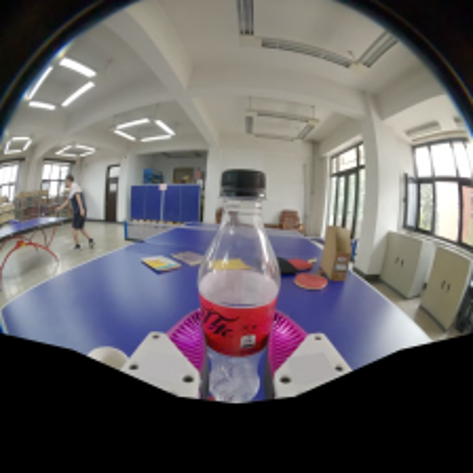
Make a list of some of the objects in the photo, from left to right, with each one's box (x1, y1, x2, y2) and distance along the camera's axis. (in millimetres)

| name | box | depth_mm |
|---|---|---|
| blue folding partition | [131, 184, 201, 222] | 6450 |
| yellow and blue booklet | [141, 256, 182, 272] | 903 |
| black pouch | [277, 258, 298, 275] | 942 |
| red table tennis paddle | [287, 258, 313, 270] | 1000 |
| red table tennis paddle | [294, 275, 327, 289] | 784 |
| cardboard box | [321, 226, 351, 281] | 816 |

